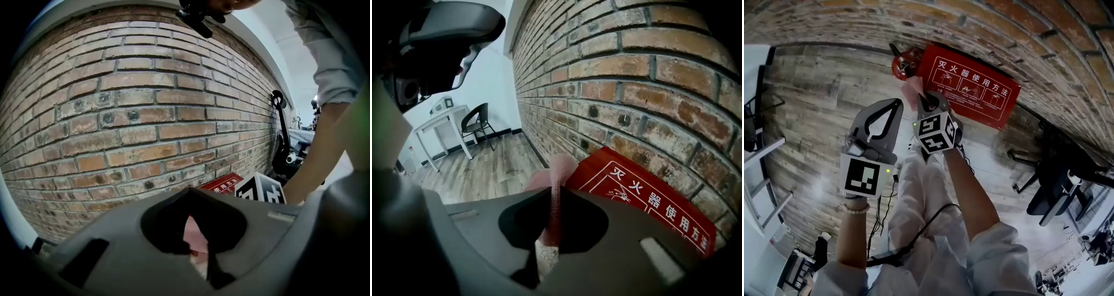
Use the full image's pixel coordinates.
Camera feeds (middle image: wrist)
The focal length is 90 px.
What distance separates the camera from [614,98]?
16.0 centimetres

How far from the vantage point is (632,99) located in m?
0.129

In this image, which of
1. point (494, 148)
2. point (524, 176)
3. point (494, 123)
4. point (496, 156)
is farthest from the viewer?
point (494, 123)

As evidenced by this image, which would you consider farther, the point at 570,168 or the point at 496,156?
the point at 496,156

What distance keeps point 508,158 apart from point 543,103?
2.795 ft

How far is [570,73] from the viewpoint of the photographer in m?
0.237

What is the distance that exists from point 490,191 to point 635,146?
3.224ft

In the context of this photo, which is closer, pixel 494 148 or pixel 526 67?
pixel 526 67

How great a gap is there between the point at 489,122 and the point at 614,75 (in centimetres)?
187.5

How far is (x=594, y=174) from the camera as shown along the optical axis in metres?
0.137

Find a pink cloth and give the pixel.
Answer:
(557, 174)

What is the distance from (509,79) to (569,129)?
5.098 ft

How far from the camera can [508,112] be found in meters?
1.409

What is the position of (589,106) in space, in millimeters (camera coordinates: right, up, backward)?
(91, 111, -230)

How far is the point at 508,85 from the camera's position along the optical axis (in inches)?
46.62

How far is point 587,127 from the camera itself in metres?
0.263

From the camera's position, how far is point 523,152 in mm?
1106

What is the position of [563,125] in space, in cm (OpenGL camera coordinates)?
(2.5, 8.8, -37.5)
